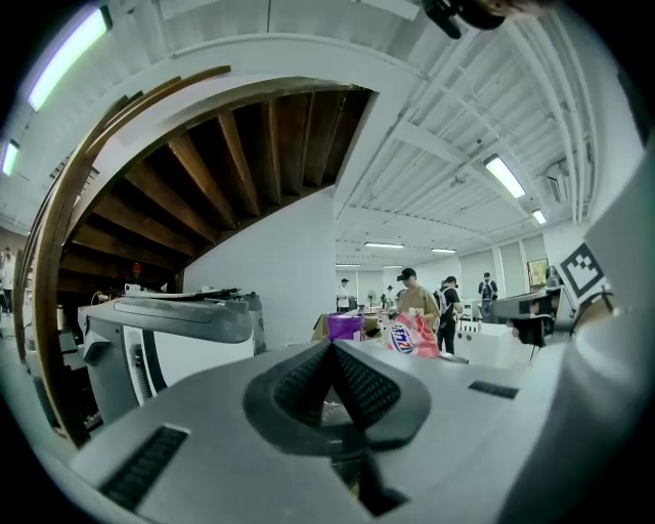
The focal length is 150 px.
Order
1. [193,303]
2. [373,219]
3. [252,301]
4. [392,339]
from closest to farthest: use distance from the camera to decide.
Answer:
[193,303], [392,339], [252,301], [373,219]

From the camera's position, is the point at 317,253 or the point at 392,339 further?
the point at 317,253

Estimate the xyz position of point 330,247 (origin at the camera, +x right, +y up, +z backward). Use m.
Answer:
(0.039, 0.216, -1.817)

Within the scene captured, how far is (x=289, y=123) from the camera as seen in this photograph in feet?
2.696

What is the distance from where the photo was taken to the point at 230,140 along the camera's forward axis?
2.156 feet

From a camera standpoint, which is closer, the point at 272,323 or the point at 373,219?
the point at 272,323

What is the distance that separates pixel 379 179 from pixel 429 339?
205.5cm

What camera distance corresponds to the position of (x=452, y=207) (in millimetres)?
2321

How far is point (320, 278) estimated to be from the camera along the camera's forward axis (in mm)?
1726

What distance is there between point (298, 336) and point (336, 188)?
179.2 centimetres

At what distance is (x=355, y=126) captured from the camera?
1090 mm

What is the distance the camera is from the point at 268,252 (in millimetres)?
1596

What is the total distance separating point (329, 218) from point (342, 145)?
0.833 meters

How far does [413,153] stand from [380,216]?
153.5 cm

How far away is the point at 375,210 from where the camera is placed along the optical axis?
8.767ft

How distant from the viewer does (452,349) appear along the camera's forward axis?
1.923 m

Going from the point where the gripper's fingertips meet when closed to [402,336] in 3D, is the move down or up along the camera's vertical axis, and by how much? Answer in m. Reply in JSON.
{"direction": "down", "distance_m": 0.225}

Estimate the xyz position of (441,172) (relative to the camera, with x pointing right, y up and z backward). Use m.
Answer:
(1.511, 1.226, -1.576)

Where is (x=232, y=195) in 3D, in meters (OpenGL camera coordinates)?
(-0.818, 0.607, -1.161)

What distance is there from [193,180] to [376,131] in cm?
136.4

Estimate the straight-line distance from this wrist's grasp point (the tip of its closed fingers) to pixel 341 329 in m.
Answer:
0.523

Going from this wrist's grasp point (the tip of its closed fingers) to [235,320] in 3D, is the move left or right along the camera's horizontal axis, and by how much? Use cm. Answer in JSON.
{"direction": "left", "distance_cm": 31.2}

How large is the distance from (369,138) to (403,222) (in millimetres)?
2387

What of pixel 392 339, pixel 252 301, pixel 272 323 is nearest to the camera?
pixel 392 339

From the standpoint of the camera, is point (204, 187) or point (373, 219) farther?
point (373, 219)

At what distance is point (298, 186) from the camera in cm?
156.2

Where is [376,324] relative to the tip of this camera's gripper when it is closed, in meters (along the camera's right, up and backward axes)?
(0.437, -0.485, -1.197)
